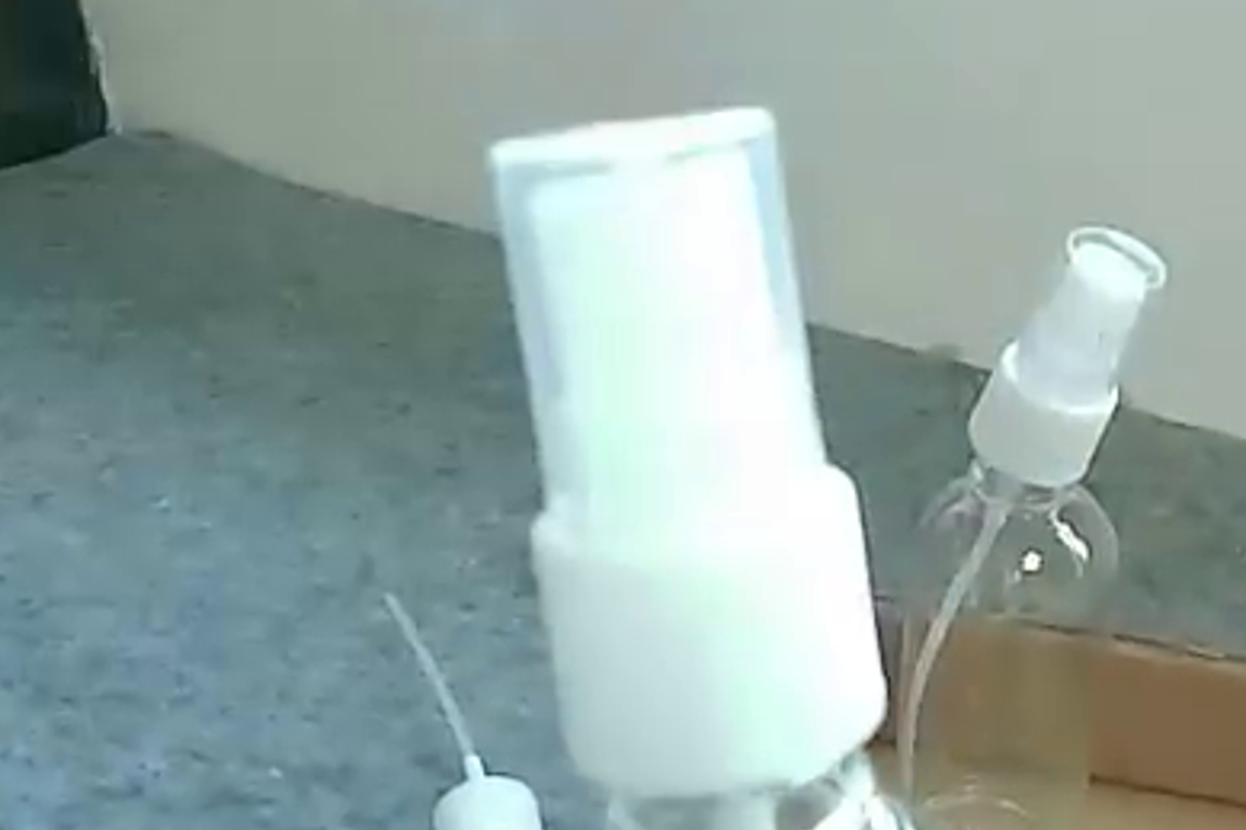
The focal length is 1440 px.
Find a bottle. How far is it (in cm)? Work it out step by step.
Position in the image: (1020, 546)
Edge pixels: (918, 531), (1114, 560)
Span in the image = √((1114 - 918)² + (560 - 531)²) = 198 px
Actual span ≈ 3.9 cm
Distance from the camera = focal length × actual span / span in the image = 1440 × 3.9 / 198 = 28.4 cm
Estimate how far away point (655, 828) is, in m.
0.10
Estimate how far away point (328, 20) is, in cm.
61.1
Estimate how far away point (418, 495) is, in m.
0.45
